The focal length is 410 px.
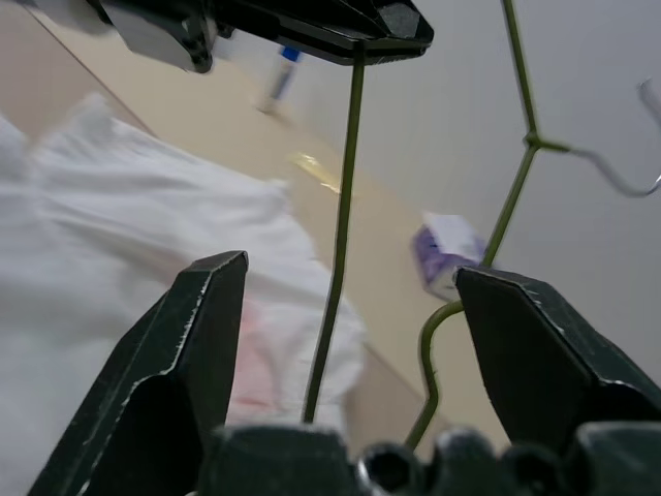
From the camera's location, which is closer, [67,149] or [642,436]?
[642,436]

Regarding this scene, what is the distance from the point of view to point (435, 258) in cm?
51.8

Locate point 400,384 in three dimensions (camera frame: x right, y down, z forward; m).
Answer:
(0.063, 0.116, 0.343)

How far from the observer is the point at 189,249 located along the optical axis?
31.3cm

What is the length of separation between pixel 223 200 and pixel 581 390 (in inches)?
14.52

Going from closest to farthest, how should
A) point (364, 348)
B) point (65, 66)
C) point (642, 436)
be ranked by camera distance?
point (642, 436) → point (364, 348) → point (65, 66)

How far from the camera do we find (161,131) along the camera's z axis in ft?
1.547

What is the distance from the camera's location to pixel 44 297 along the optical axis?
226 mm

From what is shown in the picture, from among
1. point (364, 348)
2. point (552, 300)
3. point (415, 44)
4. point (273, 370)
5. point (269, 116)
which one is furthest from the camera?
point (269, 116)

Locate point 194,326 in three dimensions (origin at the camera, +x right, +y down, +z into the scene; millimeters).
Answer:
(-21, 13, 65)

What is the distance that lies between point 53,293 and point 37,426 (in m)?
0.077

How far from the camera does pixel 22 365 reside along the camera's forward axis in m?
0.196

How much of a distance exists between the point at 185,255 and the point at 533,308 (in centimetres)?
27.1

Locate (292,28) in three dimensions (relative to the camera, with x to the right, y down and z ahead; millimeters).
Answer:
(-10, -70, 131)

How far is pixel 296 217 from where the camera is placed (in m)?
0.482

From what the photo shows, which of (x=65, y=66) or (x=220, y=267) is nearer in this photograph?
(x=220, y=267)

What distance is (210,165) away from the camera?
44.7cm

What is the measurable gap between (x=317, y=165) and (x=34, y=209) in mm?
441

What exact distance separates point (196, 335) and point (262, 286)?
0.258m

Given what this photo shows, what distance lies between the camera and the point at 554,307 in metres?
0.070

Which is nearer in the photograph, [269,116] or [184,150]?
[184,150]

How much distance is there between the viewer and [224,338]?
0.077 meters

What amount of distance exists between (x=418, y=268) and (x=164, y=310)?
0.508 m
